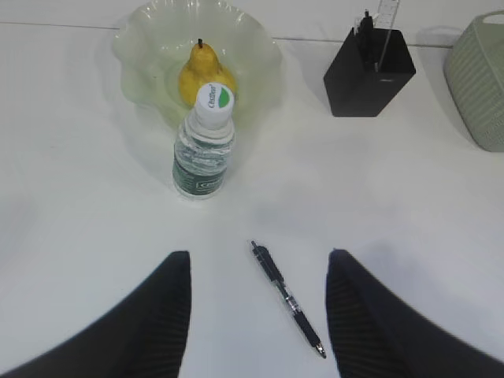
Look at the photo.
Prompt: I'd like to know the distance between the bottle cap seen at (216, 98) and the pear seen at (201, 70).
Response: approx. 15.7 cm

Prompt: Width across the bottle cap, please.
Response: approx. 3.0 cm

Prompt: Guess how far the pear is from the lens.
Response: approx. 46.4 cm

